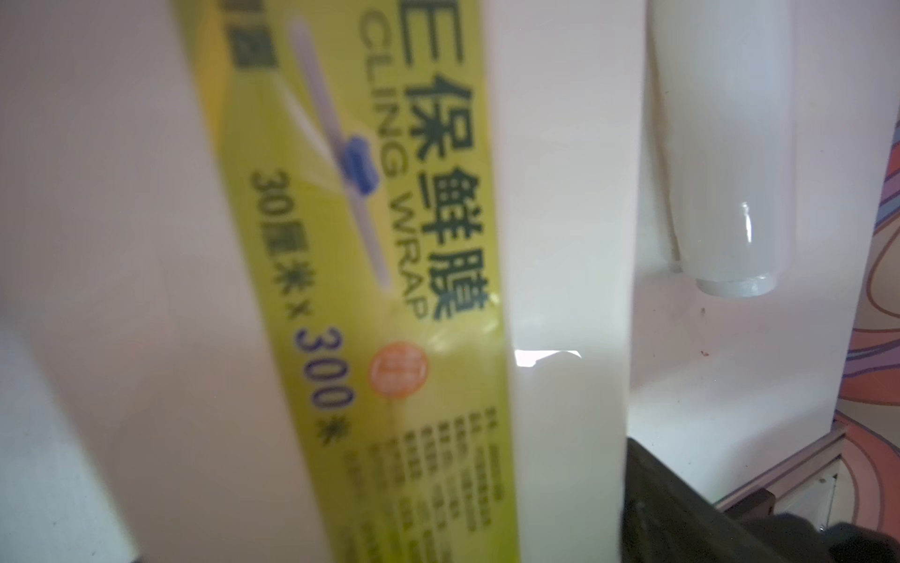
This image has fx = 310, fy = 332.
Compute the distance along the gripper's forward axis from the finger tips to the glossy plastic wrap roll near (x=723, y=43). Measure in cm. Digits only. 11.8
How far do the fingertips need to slide left or right to match up with the glossy plastic wrap roll near (x=723, y=43) (cm)? right by 13.0
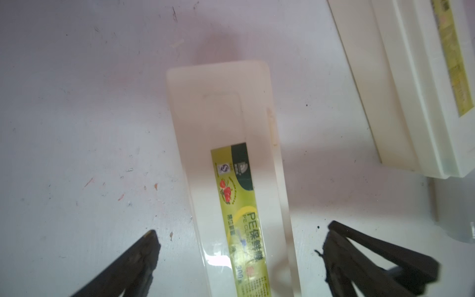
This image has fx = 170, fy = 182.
Compute the distance along the gripper's forward axis from the finger tips to the yellow label near (x=236, y=196). Measure in cm. Digits only. 4.6
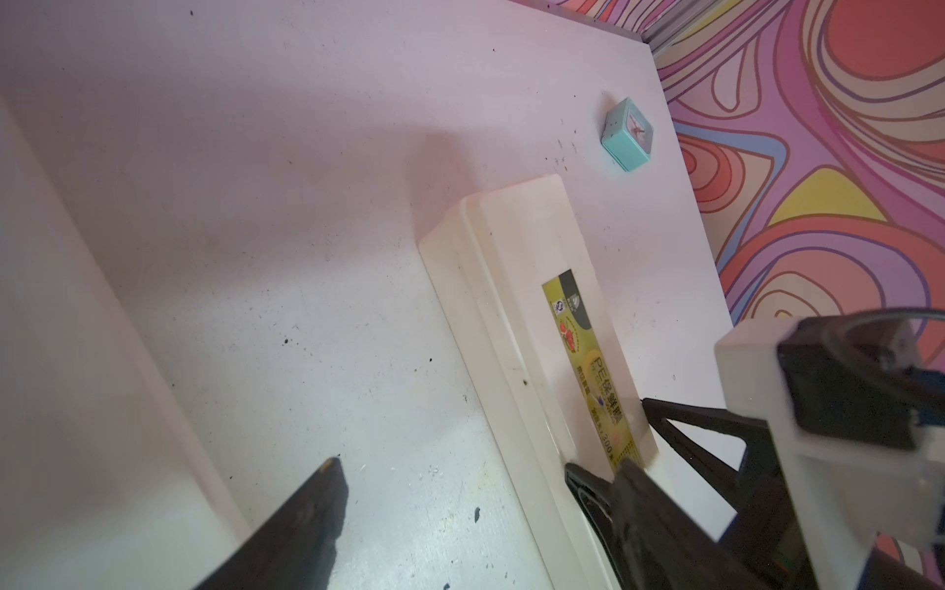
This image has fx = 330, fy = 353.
Compute the distance along the gripper's forward axis from the finger tips to the small teal box near (x=628, y=130). Measure in cm. Digits only. 37.2
